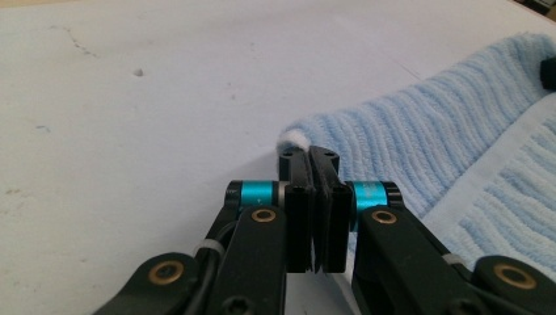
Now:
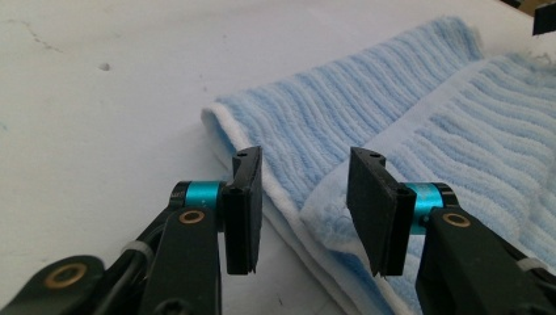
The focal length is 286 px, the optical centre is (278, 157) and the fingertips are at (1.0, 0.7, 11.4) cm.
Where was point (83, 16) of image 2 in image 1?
[118, 22]
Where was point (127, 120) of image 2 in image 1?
[160, 126]
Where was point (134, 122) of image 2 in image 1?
[166, 128]
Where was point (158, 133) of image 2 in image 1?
[189, 139]
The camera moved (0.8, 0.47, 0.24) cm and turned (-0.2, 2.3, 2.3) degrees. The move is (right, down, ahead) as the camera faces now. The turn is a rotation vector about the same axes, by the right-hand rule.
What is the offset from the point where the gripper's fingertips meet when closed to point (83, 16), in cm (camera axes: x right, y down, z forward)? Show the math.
In image 1: (118, 22)
Lens distortion: small
Corrected for the turn = (118, 22) rotated by (0.2, -2.3, -2.3) degrees = (97, 24)
Shift in x = 97 - 83 = 14 px
Pixels from centre = 97 - 278 = -181 px
Depth = (focal length * move right - pixels from centre * move ahead) / shift = (286 * 0.8 - (-181) * 0.24) / 14 = (228.8 - (-43.44)) / 14 = 272.24 / 14 = 19.4 cm
Right of the camera ≈ -13.4 cm
Down from the camera ≈ -9.7 cm
Offset = (right, down, depth) - fingertips = (-13.4, -9.7, 19.4) - (1.0, 0.7, 11.4) = (-14.4, -10.4, 8.0) cm
Between the fingers? no
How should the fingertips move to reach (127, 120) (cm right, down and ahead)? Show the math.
In image 1: (160, 126)
Lens distortion: small
Corrected for the turn = (160, 126) rotated by (0.2, -2.3, -2.3) degrees = (145, 130)
Shift in x = 145 - 127 = 18 px
Pixels from centre = 145 - 278 = -133 px
Depth = (focal length * move right - pixels from centre * move ahead) / shift = (286 * 0.8 - (-133) * 0.24) / 18 = (228.8 - (-31.92)) / 18 = 260.72 / 18 = 14.5 cm
Right of the camera = (x - centre x) * depth / focal length = (127 - 278) * 14.5 / 286 = -7.7 cm
Down from the camera = (y - centre y) * depth / focal length = (120 - 157) * 14.5 / 286 = -1.9 cm
Offset = (right, down, depth) - fingertips = (-7.7, -1.9, 14.5) - (1.0, 0.7, 11.4) = (-8.7, -2.6, 3.1) cm
Between the fingers? no
